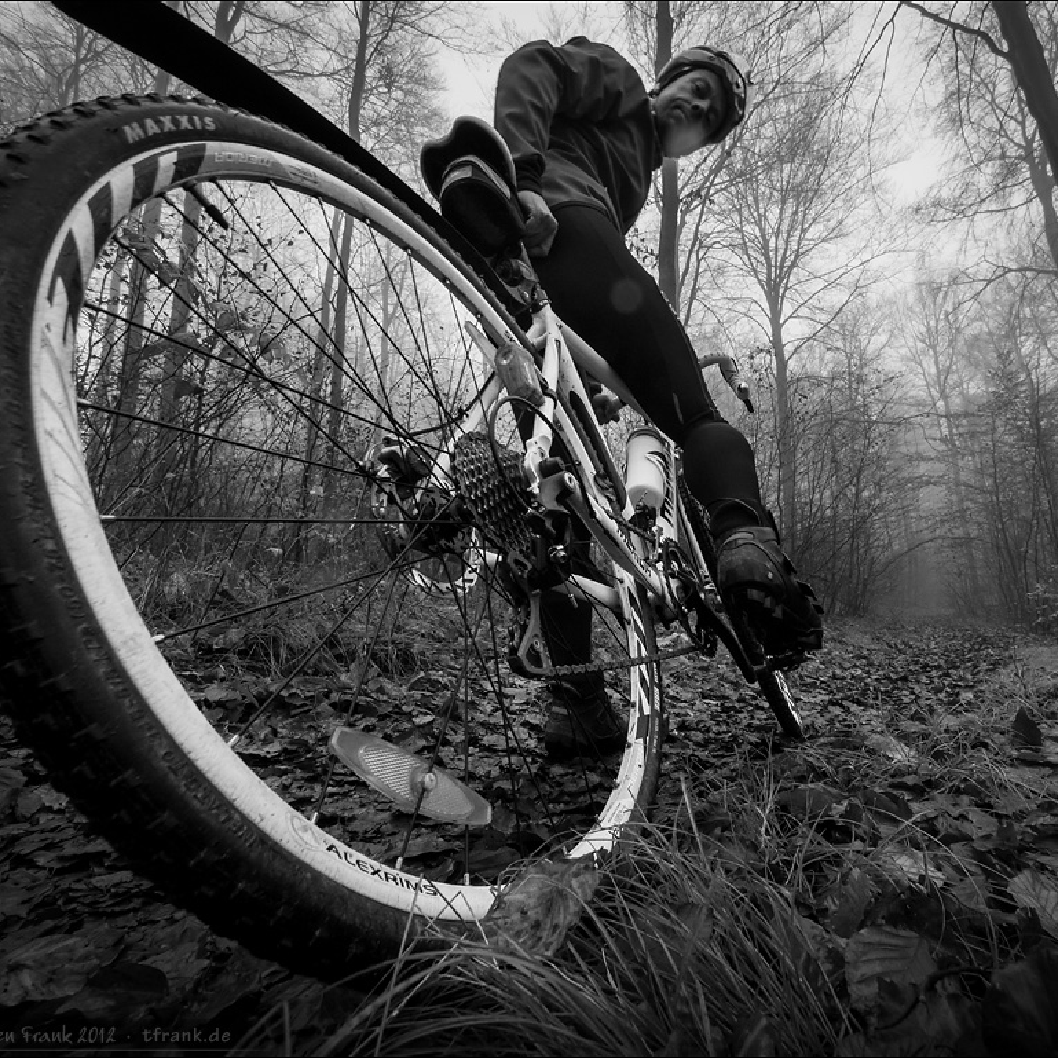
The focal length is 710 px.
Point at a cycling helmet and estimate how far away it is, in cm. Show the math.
Location: (722, 70)
Opposite edges: (680, 51), (743, 109)
Size in pixels = sqrt((743 - 680)^2 + (109 - 51)^2) = 86 px
Physical size ≈ 21.6 cm
Depth = focal length * physical size / size in pixels = 710 * 21.6 / 86 = 178.3 cm
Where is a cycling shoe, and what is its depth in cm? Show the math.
Location: (769, 590)
Opposite edges: (729, 534), (808, 650)
Size in pixels = sqrt((808 - 729)^2 + (650 - 534)^2) = 140 px
Physical size ≈ 23.3 cm
Depth = focal length * physical size / size in pixels = 710 * 23.3 / 140 = 118.2 cm
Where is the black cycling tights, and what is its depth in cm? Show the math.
Location: (658, 388)
Opposite edges: (599, 688), (603, 215)
Size in pixels = sqrt((603 - 599)^2 + (688 - 215)^2) = 473 px
Physical size ≈ 90.9 cm
Depth = focal length * physical size / size in pixels = 710 * 90.9 / 473 = 136.4 cm
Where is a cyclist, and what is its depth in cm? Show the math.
Location: (629, 318)
Opposite edges: (596, 43), (623, 742)
Size in pixels = sqrt((623 - 596)^2 + (742 - 43)^2) = 700 px
Physical size ≈ 136.4 cm
Depth = focal length * physical size / size in pixels = 710 * 136.4 / 700 = 138.3 cm
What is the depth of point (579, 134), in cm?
160.5
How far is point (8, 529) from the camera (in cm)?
52.5
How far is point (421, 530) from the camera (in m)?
0.99
